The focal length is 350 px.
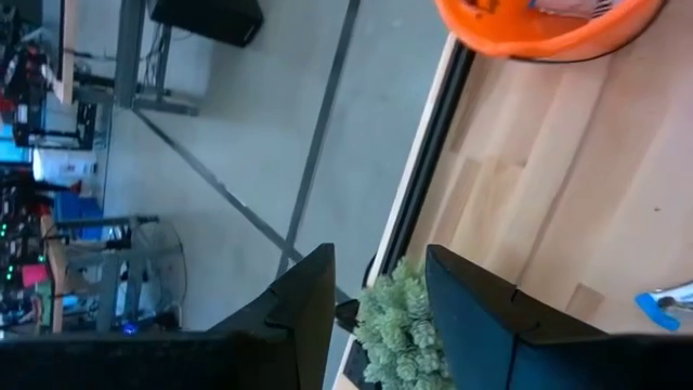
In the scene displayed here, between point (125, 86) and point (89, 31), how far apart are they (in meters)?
1.30

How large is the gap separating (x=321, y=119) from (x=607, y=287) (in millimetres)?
1593

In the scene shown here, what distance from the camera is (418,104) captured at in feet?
4.57

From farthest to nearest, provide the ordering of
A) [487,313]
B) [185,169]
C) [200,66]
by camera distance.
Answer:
[185,169]
[200,66]
[487,313]

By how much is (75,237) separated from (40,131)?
2.09 metres

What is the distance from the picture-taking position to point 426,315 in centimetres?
31.2

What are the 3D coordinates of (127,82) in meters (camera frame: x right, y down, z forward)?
(-1.457, -0.755, 2.275)

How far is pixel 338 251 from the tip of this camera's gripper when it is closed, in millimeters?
1638

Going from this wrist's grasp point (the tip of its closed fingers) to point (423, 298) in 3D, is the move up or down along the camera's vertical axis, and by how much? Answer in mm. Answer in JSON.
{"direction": "down", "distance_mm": 69}

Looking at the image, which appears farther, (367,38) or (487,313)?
(367,38)

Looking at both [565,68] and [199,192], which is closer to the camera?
[565,68]

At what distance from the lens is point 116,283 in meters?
2.77

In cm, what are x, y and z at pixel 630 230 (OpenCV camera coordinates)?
(24.7, 2.8, 30.5)

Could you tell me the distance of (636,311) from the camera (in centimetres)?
30.4

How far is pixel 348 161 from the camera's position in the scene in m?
1.67

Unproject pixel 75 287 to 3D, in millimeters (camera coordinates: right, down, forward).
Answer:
(-2091, 680, 2643)

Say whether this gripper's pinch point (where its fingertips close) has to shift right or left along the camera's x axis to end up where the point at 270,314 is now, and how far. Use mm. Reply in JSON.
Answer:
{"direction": "left", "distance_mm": 25}

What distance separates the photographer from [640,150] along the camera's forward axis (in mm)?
299

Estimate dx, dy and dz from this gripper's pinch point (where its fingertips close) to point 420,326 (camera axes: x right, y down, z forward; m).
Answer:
(0.051, 0.091, 0.191)

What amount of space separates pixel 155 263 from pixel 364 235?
2525mm

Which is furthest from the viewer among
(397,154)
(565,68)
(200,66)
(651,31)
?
(200,66)

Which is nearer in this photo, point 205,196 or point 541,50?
point 541,50

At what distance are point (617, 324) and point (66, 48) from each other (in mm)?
2678

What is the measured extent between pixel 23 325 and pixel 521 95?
12.328 feet

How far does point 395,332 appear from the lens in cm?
31.3

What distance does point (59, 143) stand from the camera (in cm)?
436.2

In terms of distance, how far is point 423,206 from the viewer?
1.461ft
